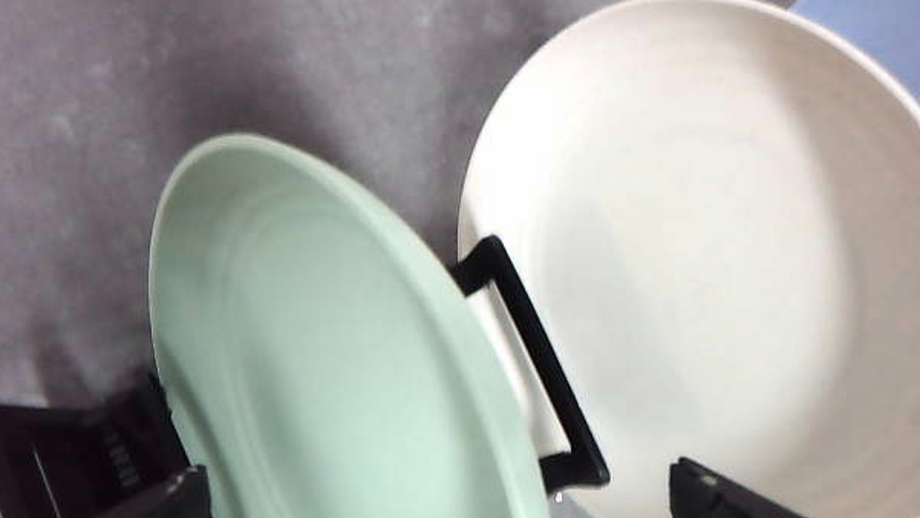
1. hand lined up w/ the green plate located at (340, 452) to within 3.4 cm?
Nope.
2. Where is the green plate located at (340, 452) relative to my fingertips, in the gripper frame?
Left: 3.6 cm, then down: 5.1 cm, then forward: 10.2 cm.
